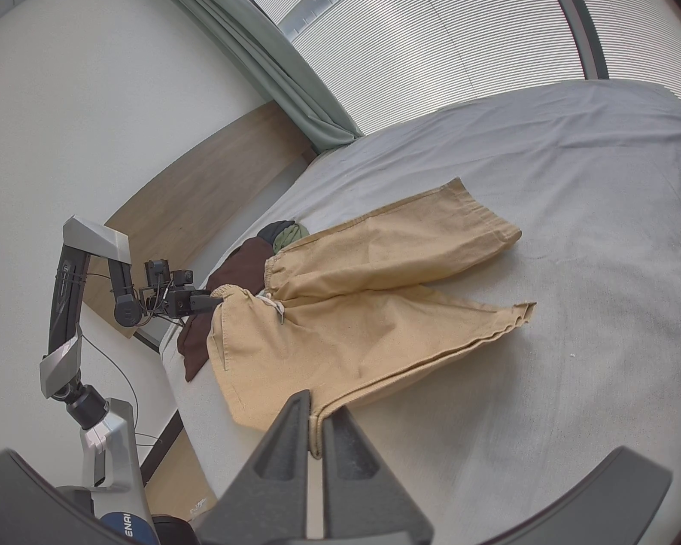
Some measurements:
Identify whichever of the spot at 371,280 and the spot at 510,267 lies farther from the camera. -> The spot at 371,280.
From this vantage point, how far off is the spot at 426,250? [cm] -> Around 29.5 cm.
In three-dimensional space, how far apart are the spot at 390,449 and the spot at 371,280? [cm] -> Around 20.8 cm.
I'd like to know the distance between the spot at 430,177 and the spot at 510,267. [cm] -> Around 31.8 cm.
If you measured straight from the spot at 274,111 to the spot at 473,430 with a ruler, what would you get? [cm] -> Around 157.2 cm.
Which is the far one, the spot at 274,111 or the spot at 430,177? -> The spot at 274,111.
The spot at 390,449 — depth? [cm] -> Around 17.7 cm.
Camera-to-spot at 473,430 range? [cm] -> Around 15.4 cm.
